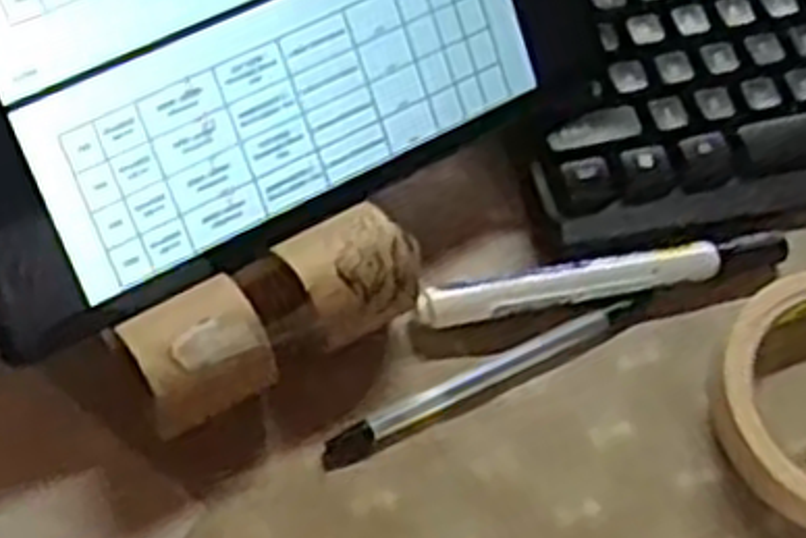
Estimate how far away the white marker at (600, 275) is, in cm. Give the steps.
Opposite edges: (415, 313), (786, 247)
Physical size across the view ~ 13.8 cm
Size in the image = sqrt((786 - 415)**2 + (313 - 247)**2) = 377 px
Focal length ~ 1250 px
Distance from the camera = focal length * physical size / size in the image = 1250 * 13.8 / 377 = 45.8 cm
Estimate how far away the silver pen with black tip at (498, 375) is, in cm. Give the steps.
Opposite edges: (321, 459), (649, 297)
Physical size across the view ~ 13.2 cm
Size in the image = sqrt((649 - 321)**2 + (459 - 297)**2) = 366 px
Distance from the camera = focal length * physical size / size in the image = 1250 * 13.2 / 366 = 45.1 cm
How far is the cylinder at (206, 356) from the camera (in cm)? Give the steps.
Opposite edges: (145, 383), (263, 324)
Physical size across the view ~ 4.4 cm
Size in the image = sqrt((263 - 145)**2 + (383 - 324)**2) = 132 px
Distance from the camera = focal length * physical size / size in the image = 1250 * 4.4 / 132 = 41.7 cm
